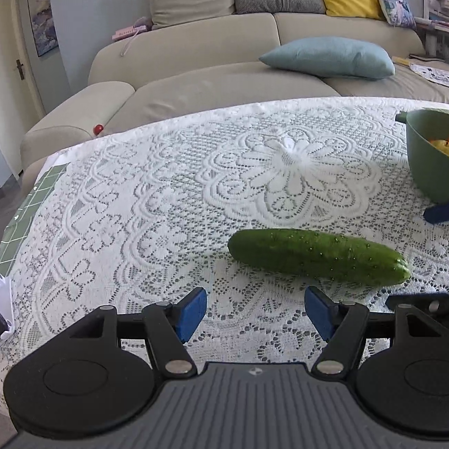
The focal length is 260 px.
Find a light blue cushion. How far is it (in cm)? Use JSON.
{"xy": [319, 56], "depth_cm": 67.6}
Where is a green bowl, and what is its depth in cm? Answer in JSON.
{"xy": [440, 177], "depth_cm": 22.6}
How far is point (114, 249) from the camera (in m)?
0.27
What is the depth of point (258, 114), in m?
0.50
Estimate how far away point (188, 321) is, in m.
0.11
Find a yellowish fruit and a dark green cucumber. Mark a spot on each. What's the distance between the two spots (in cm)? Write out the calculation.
Yellowish fruit: at (442, 145), depth: about 24.6 cm
Dark green cucumber: at (291, 251), depth: about 20.2 cm
Difference in the image plane: about 23.9 cm
Depth difference = 24.6 - 20.2 = 4.4 cm
Total distance = sqrt(difference in the image plane^2 + depth difference^2) = sqrt(23.9^2 + 4.4^2) = 24.3 cm
